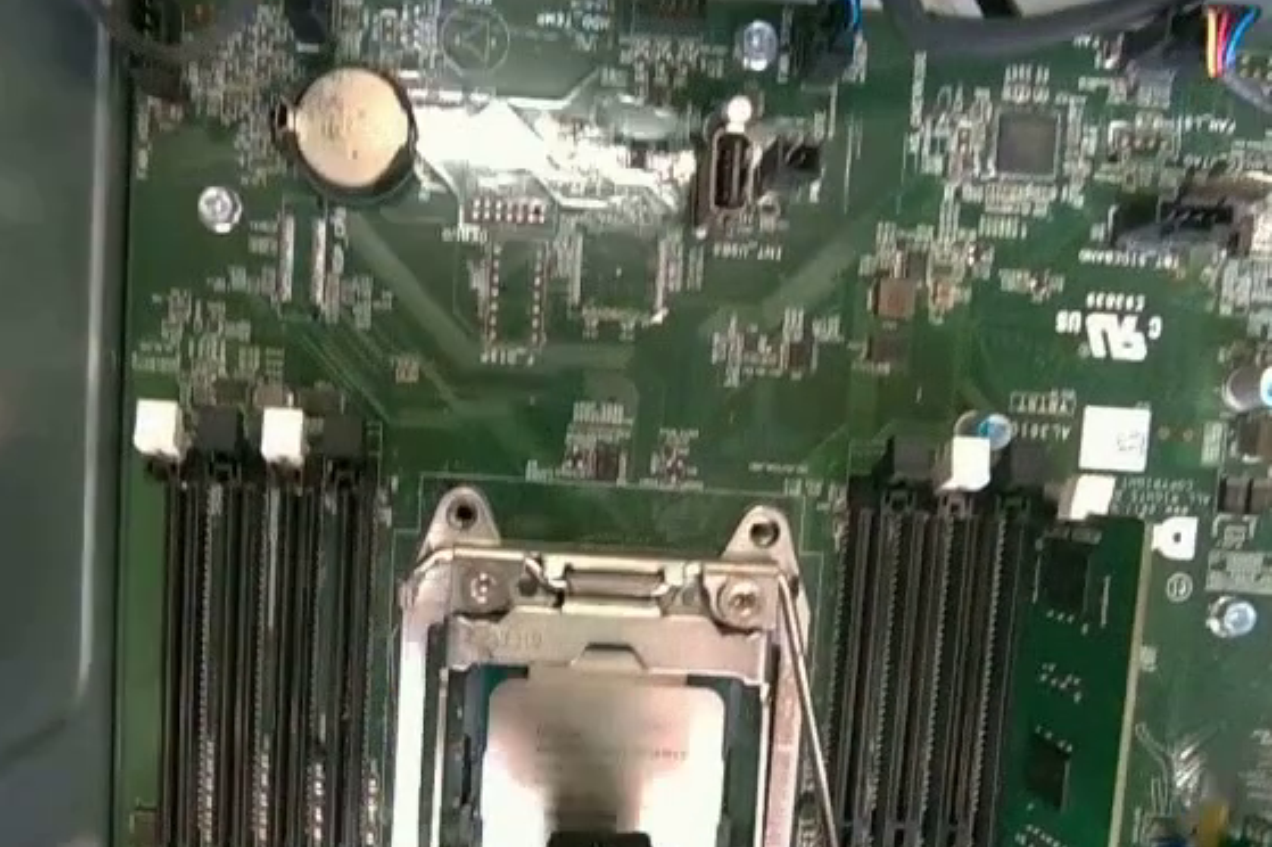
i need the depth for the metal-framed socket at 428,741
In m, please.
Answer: 0.170 meters
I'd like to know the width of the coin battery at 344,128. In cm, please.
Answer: 2.2 centimeters
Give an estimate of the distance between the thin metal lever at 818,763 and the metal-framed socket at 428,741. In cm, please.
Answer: 7.4 centimeters
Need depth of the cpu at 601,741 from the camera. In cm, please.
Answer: 16.5 centimeters
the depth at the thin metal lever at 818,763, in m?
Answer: 0.172 meters
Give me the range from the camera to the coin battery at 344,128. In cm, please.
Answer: 15.7 centimeters
